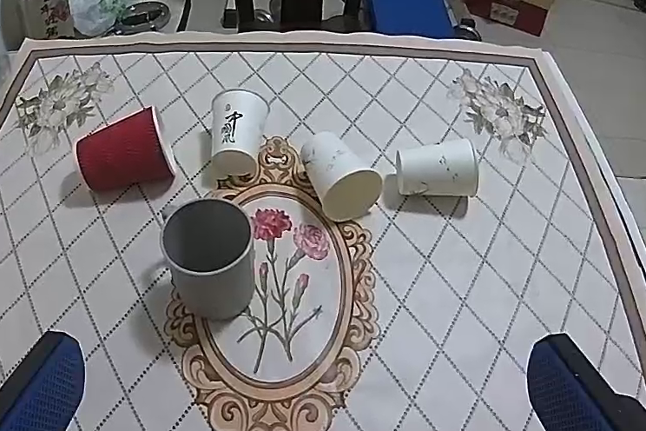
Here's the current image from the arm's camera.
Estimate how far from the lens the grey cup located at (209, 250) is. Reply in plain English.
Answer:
That's 49.8 cm.
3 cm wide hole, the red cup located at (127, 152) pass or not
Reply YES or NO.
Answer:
NO
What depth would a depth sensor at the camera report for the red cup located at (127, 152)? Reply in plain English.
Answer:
It's about 57.5 cm away.
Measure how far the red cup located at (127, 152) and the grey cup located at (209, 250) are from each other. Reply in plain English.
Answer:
It's about 16.5 cm.
